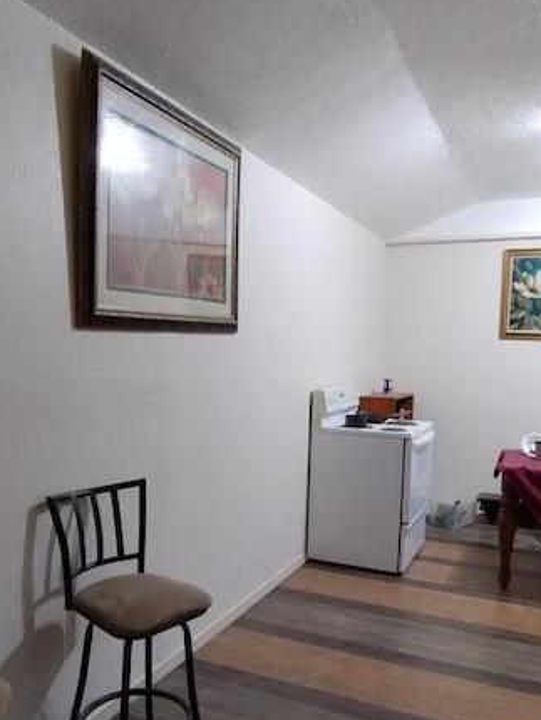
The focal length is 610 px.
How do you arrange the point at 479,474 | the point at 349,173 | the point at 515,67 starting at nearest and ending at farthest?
the point at 515,67
the point at 349,173
the point at 479,474

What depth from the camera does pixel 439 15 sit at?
2.34 meters

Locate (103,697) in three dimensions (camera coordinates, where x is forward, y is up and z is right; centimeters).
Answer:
(204, -120, -59)

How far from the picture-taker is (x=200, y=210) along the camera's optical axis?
2571 mm

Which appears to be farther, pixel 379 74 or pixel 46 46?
pixel 379 74

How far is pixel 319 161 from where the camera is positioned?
11.0 ft

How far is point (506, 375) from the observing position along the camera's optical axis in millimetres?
4921

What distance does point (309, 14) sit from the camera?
221 cm

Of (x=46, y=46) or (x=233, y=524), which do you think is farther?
(x=233, y=524)

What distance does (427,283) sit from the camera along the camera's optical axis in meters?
5.17

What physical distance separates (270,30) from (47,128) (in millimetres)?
882

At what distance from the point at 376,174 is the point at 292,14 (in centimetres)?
172

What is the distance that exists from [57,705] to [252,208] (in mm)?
2286

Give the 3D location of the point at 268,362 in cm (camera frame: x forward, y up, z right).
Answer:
(329, -3, -1)

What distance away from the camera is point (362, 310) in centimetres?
474

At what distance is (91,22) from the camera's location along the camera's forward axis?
6.44 ft

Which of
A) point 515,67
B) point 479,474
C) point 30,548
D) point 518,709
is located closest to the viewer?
point 30,548

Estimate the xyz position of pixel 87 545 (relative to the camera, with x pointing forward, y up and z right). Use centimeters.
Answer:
(206, -65, -64)

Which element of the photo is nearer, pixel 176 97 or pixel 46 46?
pixel 46 46

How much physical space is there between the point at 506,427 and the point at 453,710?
305 centimetres

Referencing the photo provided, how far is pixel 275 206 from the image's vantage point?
331 cm

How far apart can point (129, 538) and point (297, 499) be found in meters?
1.64

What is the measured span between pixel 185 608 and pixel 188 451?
0.88 metres
